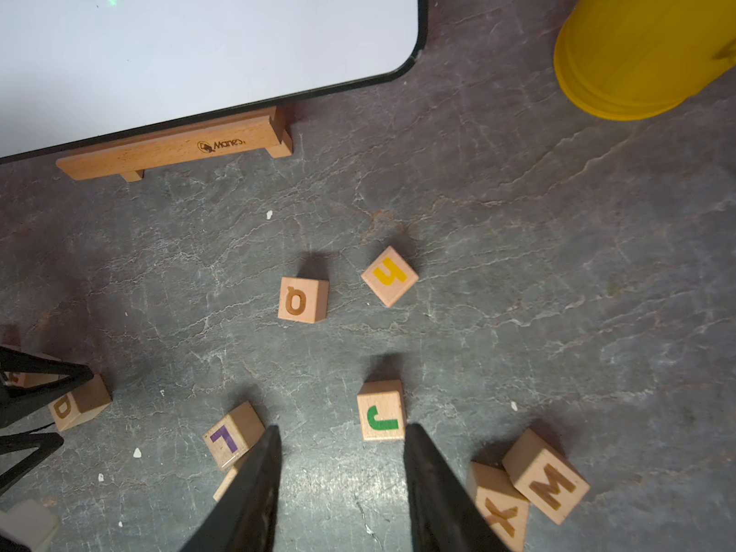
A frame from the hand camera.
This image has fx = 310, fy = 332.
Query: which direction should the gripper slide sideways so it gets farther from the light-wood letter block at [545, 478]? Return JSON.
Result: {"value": "left"}
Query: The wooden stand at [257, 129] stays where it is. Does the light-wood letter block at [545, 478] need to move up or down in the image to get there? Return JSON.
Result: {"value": "up"}
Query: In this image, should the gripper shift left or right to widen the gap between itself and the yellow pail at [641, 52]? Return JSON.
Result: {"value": "left"}
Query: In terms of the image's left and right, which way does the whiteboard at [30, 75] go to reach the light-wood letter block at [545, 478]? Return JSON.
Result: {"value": "right"}
